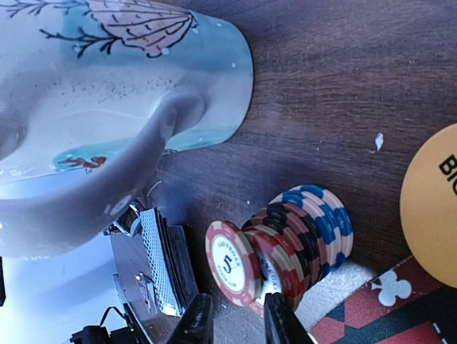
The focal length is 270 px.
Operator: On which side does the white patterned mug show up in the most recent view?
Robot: Left
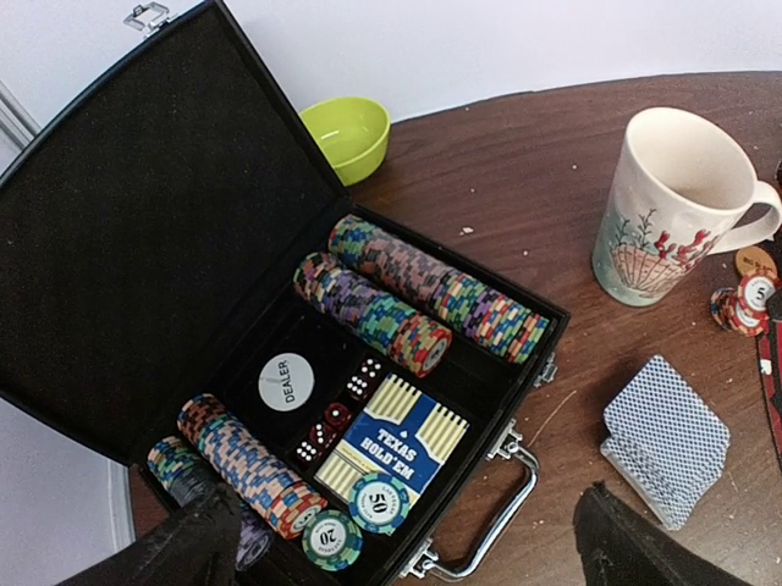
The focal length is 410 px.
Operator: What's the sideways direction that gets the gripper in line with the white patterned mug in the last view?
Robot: Right
